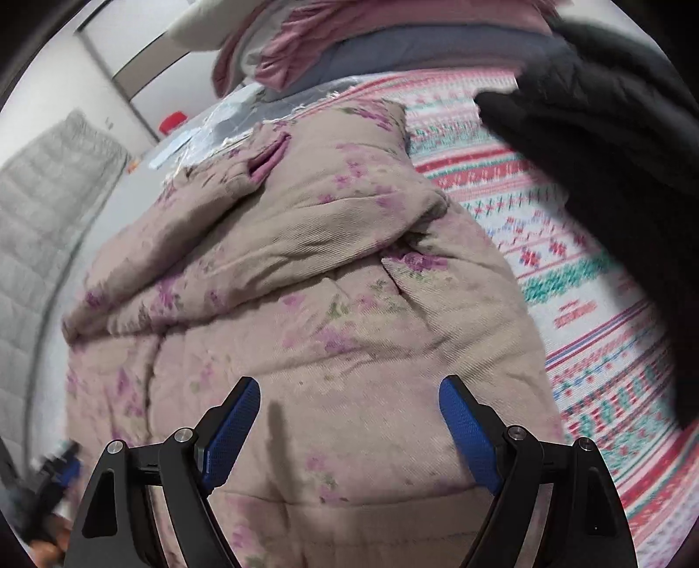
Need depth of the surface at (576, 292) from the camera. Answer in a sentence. From the viewpoint of this photo, the surface at (576, 292) is 13.4 cm away.
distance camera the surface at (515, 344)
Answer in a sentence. From where the picture was taken, the surface at (515, 344) is about 10.9 cm away.
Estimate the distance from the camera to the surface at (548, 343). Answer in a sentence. The range from the camera to the surface at (548, 343) is 12.8 cm.
